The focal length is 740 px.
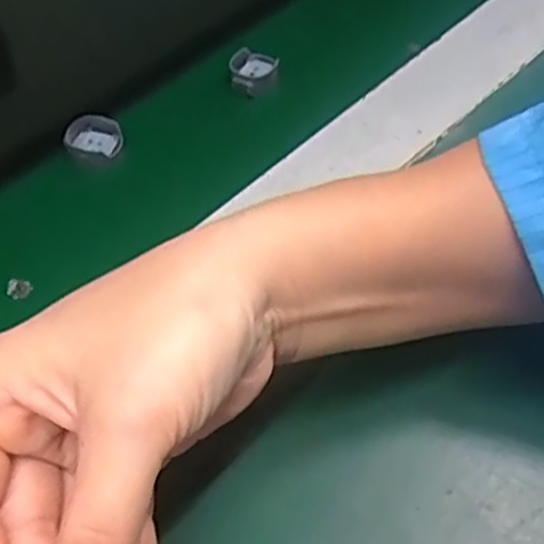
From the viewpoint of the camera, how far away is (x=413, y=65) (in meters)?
0.409

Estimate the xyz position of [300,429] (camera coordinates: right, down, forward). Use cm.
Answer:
(1.1, 5.9, 27.5)

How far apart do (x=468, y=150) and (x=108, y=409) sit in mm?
157

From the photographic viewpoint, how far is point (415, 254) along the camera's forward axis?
0.762 feet

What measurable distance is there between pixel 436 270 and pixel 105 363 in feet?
0.364

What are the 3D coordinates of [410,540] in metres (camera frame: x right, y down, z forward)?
(0.047, 0.092, 0.250)

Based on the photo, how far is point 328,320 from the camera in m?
0.232

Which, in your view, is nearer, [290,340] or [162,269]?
[162,269]

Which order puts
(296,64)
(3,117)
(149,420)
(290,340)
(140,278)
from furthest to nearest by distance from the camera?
(3,117), (296,64), (290,340), (140,278), (149,420)

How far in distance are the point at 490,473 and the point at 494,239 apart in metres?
0.088

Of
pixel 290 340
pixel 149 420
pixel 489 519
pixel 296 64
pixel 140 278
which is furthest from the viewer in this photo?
pixel 296 64

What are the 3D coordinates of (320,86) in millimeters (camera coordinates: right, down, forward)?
(47, -182, 731)

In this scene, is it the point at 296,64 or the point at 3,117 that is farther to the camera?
the point at 3,117

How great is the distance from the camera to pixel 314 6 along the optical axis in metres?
0.682

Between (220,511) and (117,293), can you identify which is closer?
(117,293)

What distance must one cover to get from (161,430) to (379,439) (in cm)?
11.6

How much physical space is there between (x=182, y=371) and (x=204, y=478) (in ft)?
0.311

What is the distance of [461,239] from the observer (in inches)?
9.28

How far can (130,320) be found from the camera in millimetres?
189

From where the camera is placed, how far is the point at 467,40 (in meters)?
0.419

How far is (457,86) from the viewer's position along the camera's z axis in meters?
0.410

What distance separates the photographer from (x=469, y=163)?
0.829ft

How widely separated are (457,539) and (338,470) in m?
0.046
